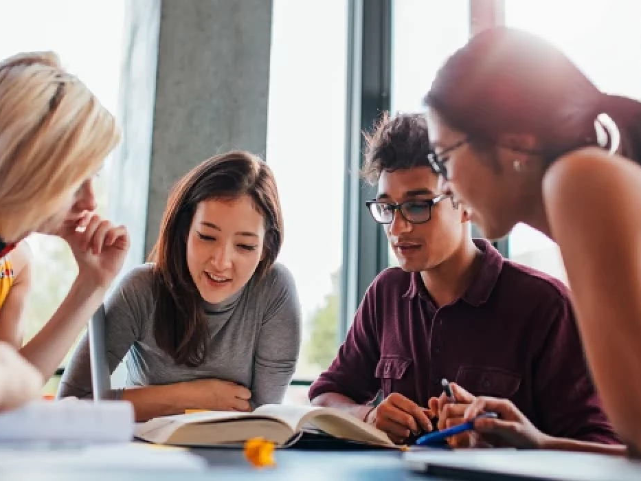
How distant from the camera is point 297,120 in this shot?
130 inches

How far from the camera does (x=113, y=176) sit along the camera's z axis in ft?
10.0

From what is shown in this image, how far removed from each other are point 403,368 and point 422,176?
438 millimetres

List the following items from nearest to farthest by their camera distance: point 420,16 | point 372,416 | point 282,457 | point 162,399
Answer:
point 282,457
point 372,416
point 162,399
point 420,16

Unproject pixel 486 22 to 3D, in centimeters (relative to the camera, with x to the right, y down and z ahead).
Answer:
(51, -67, 225)

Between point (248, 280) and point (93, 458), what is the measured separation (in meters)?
1.14

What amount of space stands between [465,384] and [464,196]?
1.67 ft

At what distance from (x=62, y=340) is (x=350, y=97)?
1.92 metres

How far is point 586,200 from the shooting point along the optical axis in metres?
0.87

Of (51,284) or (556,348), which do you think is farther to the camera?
(51,284)

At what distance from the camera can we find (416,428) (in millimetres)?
1274

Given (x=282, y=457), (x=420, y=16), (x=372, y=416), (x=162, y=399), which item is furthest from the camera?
(x=420, y=16)

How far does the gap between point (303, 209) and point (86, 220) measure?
1.66 meters

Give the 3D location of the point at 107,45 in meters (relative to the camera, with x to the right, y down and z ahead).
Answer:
(-0.94, -0.86, 3.20)

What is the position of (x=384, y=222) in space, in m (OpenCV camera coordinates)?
(0.15, -0.04, 1.75)

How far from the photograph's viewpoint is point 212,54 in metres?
3.23

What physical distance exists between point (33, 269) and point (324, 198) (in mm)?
1766

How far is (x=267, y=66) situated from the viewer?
326cm

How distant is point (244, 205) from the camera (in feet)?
5.93

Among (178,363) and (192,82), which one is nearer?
(178,363)

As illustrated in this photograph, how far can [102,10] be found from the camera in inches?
127

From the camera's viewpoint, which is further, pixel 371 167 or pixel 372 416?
pixel 371 167

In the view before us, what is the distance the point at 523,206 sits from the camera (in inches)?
46.3
